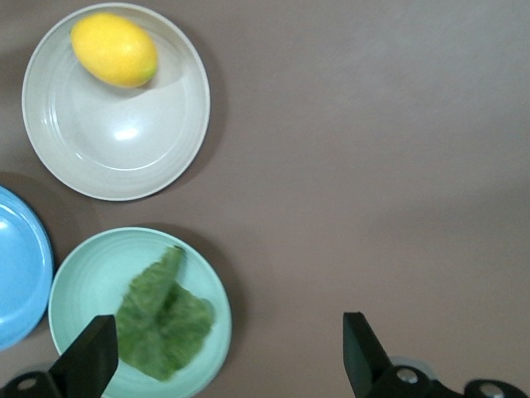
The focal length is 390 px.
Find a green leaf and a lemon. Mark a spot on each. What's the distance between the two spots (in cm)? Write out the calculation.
Green leaf: at (164, 322), depth ≈ 40.3 cm
Lemon: at (112, 47), depth ≈ 33.4 cm
Difference across the image ≈ 26.8 cm
Depth difference = 40.3 − 33.4 = 6.9 cm
Straight-line distance = √(difference across the image² + depth difference²) = √(26.8² + 6.9²) = 27.7 cm
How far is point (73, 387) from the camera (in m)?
0.114
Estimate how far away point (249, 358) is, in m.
0.419
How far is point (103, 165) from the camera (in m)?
0.403
